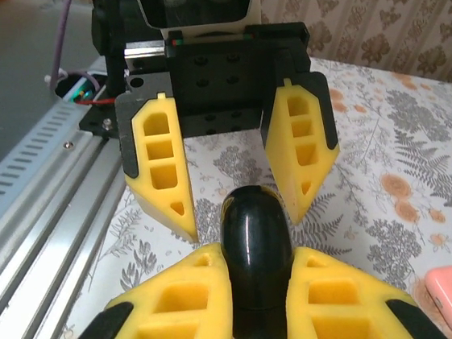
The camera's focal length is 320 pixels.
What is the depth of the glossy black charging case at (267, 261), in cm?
8.2
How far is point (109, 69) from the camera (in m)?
0.40
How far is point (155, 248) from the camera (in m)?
0.28
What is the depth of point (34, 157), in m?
0.34
